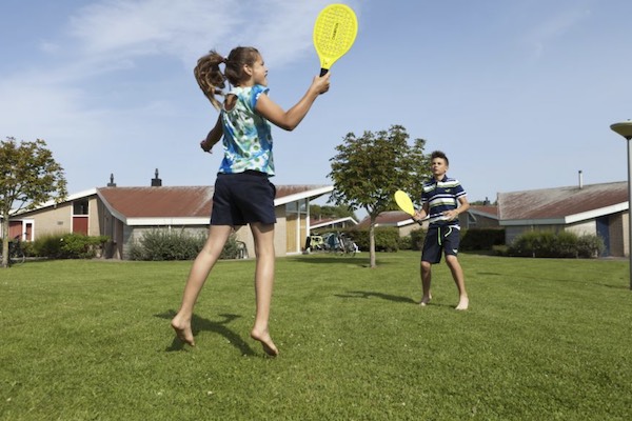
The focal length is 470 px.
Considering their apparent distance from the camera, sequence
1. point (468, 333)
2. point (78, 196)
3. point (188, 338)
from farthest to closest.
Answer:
point (78, 196), point (468, 333), point (188, 338)

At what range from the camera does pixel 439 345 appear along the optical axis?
11.7 feet

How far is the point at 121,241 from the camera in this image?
25.5m

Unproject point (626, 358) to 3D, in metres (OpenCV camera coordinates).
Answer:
(2.15, 1.03, 3.28)

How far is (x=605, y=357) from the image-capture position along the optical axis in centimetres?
329

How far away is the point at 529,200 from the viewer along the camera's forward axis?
111 ft

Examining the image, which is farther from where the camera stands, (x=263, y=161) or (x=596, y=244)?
(x=596, y=244)

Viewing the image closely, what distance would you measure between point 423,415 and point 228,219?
1.79 meters

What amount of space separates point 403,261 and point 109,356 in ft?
55.1

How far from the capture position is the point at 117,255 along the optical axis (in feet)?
85.1

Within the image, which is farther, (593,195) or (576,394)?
(593,195)

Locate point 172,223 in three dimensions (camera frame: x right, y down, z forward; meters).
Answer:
(-7.33, 0.67, 24.09)

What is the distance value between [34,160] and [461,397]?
19.4m

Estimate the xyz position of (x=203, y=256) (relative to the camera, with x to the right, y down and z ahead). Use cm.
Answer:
(-78, 32, 329)

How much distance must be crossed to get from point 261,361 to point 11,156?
18.4 meters

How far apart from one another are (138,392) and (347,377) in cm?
116

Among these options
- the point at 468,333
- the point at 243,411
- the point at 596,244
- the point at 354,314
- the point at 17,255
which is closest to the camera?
the point at 243,411

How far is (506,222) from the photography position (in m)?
31.0

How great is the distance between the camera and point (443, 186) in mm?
6219

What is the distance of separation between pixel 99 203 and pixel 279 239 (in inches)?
508

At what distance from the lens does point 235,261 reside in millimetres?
19484

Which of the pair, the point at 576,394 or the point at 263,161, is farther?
the point at 263,161

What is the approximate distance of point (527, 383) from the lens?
2717 millimetres
